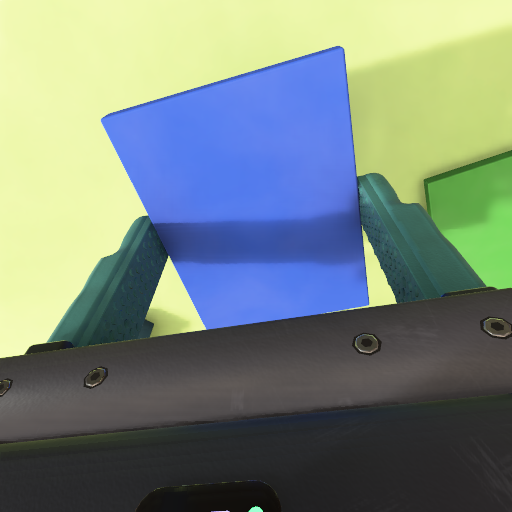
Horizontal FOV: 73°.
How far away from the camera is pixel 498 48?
7.12 inches

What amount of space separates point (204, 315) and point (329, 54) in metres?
0.127

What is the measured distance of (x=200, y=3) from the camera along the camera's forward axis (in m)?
0.172

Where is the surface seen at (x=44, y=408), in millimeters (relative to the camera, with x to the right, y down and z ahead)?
(-38, 27, 62)

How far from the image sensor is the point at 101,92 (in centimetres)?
19.7

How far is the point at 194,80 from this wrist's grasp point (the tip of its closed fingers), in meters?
0.097

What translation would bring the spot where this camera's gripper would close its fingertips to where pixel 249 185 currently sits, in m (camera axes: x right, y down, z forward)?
(-0.003, -0.010, -0.017)

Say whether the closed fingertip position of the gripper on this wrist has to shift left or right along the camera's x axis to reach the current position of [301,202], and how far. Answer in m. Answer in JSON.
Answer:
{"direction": "right", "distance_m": 0.018}

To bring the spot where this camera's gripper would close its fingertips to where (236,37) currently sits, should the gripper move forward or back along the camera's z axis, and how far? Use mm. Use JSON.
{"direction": "forward", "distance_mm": 28}

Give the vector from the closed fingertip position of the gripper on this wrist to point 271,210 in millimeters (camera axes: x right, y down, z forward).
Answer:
(6, -1, -11)

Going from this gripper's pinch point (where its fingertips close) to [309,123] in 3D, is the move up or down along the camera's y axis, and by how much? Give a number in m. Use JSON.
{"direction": "up", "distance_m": 0.029}

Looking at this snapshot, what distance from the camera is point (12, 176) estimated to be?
0.228 m

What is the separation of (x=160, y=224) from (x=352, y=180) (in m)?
0.081

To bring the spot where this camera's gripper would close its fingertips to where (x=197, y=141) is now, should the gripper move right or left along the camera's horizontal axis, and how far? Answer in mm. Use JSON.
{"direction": "left", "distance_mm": 22}

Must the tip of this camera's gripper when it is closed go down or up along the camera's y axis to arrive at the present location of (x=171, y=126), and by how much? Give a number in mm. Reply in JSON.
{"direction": "up", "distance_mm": 28}

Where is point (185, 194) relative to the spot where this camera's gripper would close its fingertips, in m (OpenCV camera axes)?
(-0.029, -0.007, -0.014)

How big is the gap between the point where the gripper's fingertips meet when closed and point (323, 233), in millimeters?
30

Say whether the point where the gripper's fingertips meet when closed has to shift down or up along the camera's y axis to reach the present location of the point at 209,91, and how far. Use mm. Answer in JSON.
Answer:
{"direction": "up", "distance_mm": 37}

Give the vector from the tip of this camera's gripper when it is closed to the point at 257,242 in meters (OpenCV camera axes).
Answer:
(0.000, 0.012, -0.001)

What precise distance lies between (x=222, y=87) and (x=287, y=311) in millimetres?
107
